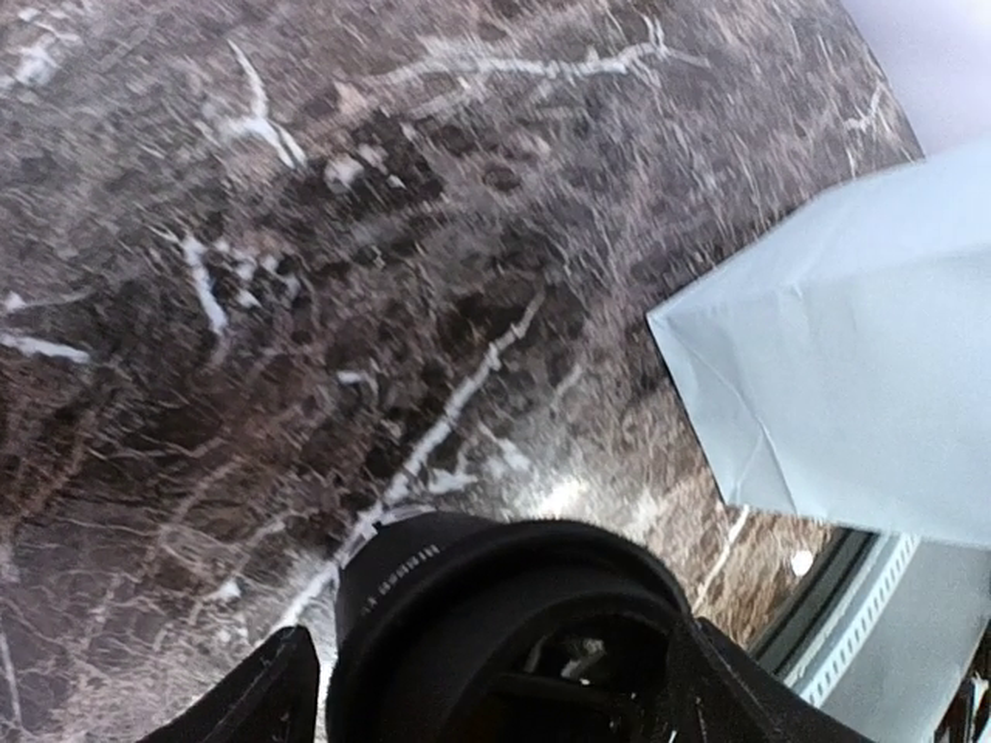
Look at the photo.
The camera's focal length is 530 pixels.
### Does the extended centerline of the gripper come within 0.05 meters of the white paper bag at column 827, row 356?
No.

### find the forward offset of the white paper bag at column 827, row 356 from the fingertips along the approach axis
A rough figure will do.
About 0.09 meters.

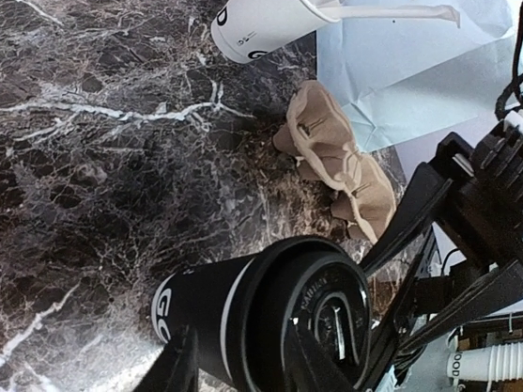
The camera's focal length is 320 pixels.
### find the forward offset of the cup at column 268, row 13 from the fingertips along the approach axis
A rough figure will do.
About 0.22 meters.

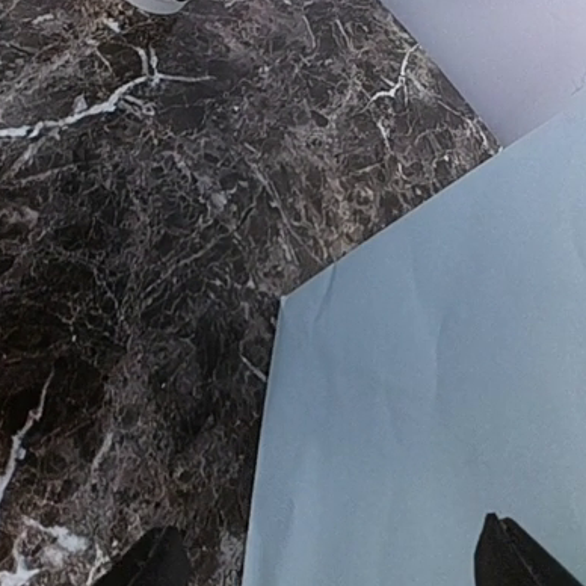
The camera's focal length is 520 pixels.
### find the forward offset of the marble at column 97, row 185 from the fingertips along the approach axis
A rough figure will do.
About 0.17 meters.

